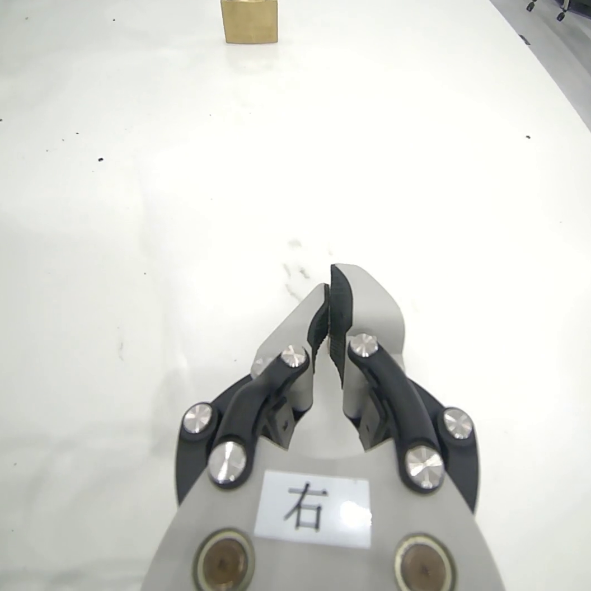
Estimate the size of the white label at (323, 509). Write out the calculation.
True size ≈ 2.2 cm
Opposite edges: (259, 503), (371, 514)
Apparent size = sqrt((371 - 259)^2 + (514 - 503)^2) = 113 px
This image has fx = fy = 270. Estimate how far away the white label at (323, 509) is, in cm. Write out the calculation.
Distance from the camera = focal length * true size / apparent size = 270 * 2.2 / 113 = 5.3 cm
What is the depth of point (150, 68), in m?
0.191
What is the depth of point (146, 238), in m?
0.148
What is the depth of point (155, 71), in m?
0.191
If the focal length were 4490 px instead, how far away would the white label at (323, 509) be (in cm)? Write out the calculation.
Distance from the camera = focal length * true size / apparent size = 4490 * 2.2 / 113 = 87.4 cm
